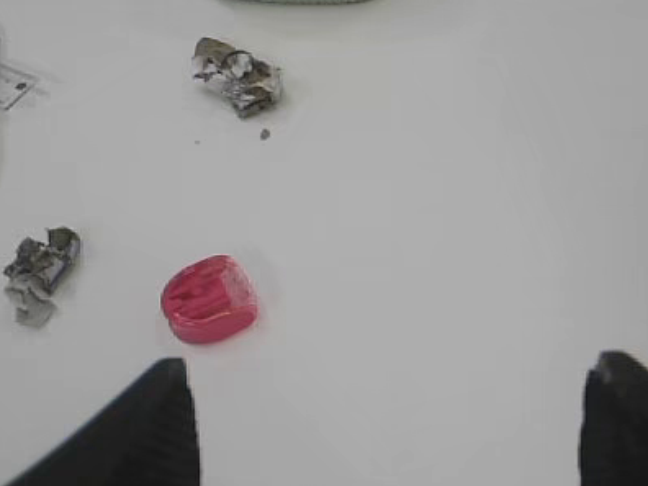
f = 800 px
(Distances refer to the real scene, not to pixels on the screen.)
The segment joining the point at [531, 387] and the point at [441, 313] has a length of 5.4 centimetres.
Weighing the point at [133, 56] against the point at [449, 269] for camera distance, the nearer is the point at [449, 269].
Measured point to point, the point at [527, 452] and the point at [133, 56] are 33.0 centimetres apart.
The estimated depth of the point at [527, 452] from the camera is 33.7 centimetres.
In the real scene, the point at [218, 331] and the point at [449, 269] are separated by 11.4 centimetres, point to point.
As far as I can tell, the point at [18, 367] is 38.5 centimetres from the camera.
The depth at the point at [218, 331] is 37.6 centimetres.
